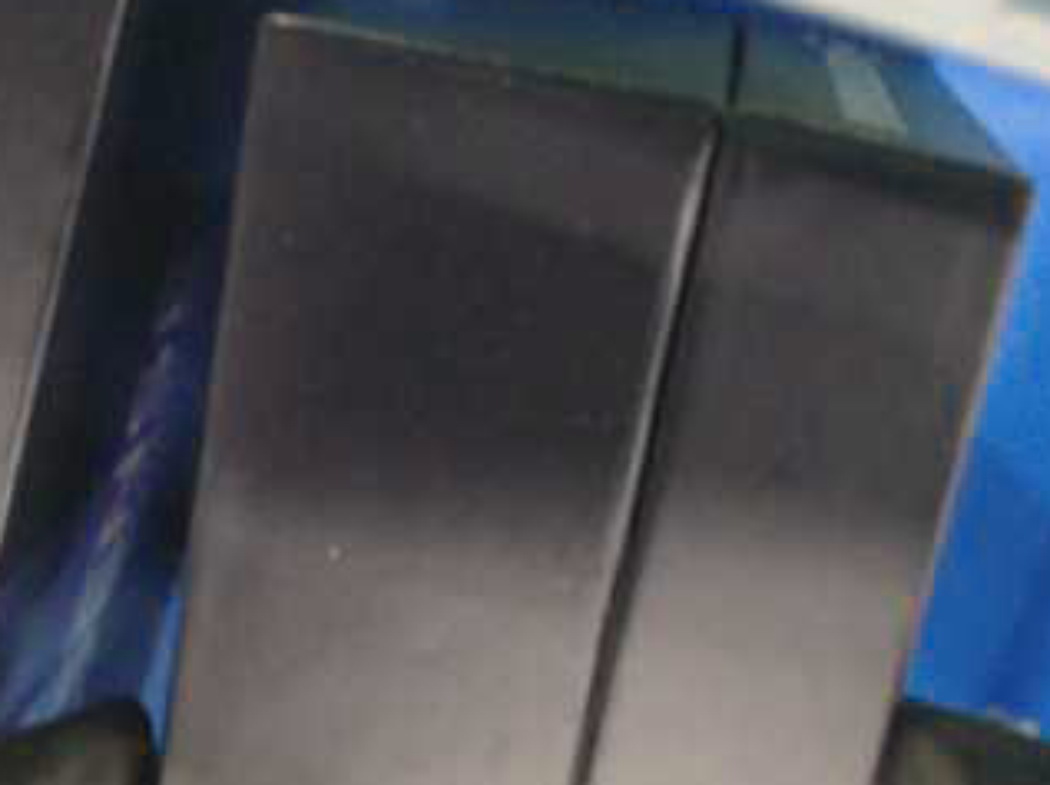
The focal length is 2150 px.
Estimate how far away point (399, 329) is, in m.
0.139
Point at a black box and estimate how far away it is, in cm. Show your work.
Location: (478, 160)
Edges: (183, 665), (585, 732)
Apparent size = sqrt((585 - 183)^2 + (732 - 665)^2) = 408 px
True size ≈ 2.8 cm
Depth = focal length * true size / apparent size = 2150 * 2.8 / 408 = 14.8 cm
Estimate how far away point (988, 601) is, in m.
0.234
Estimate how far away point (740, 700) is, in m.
0.150
